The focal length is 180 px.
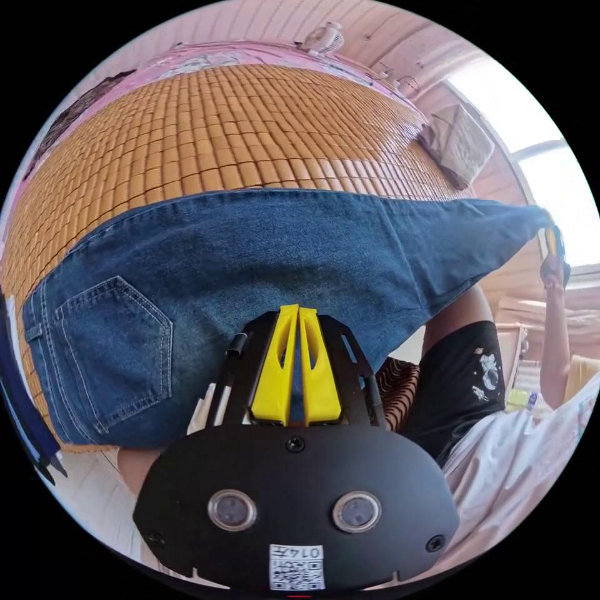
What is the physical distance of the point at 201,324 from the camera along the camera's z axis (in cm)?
13.8

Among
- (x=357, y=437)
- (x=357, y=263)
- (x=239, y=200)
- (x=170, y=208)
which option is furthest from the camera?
(x=357, y=263)

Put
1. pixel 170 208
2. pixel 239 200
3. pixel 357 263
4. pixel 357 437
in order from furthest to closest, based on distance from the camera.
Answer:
pixel 357 263 → pixel 239 200 → pixel 170 208 → pixel 357 437

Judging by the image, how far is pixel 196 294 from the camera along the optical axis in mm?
142

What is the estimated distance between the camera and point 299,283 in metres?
0.175

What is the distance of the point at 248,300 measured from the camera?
0.156 meters

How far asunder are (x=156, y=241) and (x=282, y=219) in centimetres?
13.1

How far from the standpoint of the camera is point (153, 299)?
0.125 meters

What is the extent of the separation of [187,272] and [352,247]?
0.183 m

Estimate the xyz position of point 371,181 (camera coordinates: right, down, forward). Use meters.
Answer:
(0.113, -0.201, 0.230)

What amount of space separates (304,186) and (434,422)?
0.382 meters

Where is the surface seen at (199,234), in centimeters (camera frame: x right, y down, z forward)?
(-9.6, -6.7, 14.1)

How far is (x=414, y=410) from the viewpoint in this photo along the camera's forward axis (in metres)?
0.233

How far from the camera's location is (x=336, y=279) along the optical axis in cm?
18.9

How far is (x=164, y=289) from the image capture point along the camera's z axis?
0.129 metres

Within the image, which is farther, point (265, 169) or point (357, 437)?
point (265, 169)

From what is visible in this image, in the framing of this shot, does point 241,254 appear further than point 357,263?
No

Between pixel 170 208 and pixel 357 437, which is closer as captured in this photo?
pixel 357 437

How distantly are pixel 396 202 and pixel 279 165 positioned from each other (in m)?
0.199

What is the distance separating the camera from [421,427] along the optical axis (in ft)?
0.650

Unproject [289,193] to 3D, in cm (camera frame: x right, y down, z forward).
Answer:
(-1.4, -13.1, 18.1)

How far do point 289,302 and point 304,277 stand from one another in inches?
1.18

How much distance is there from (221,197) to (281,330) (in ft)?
0.496
